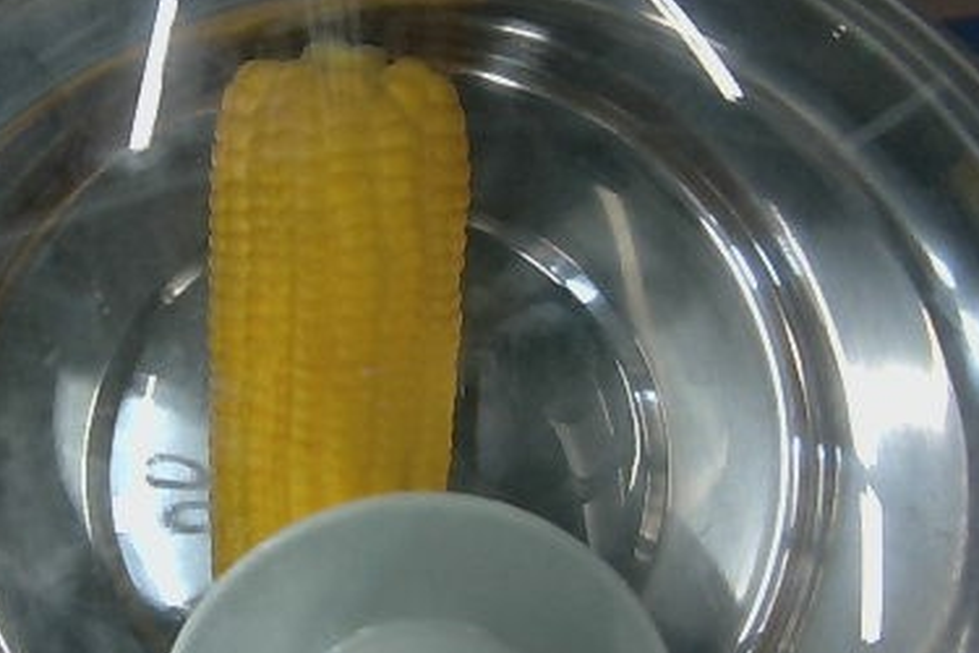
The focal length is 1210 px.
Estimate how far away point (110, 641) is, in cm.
27.9
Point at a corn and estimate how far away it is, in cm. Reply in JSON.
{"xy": [340, 181], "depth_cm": 21.8}
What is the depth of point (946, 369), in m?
0.208
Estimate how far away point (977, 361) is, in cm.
20.0
